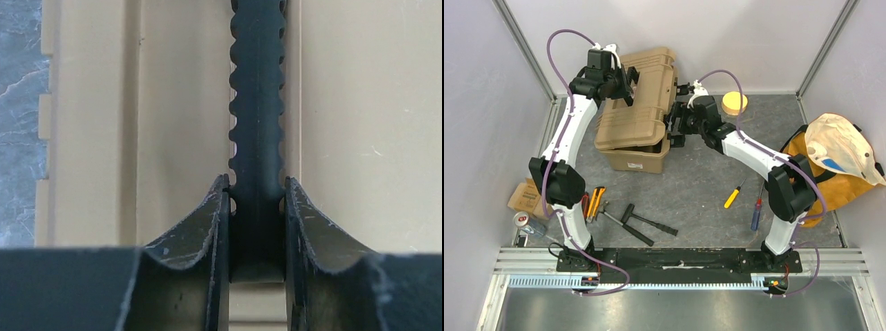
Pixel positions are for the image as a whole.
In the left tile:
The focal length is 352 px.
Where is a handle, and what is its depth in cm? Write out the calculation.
Position in the image: (258, 58)
Endpoints: (230, 102), (282, 103)
Span in pixels = √((282 - 230)² + (103 - 102)²) = 52 px
Physical span ≈ 2.0 cm
Distance from the camera = focal length × physical span / span in pixels = 352 × 2.0 / 52 = 13.5 cm
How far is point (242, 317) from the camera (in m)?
0.160
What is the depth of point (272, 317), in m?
0.162
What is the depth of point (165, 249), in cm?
7.6
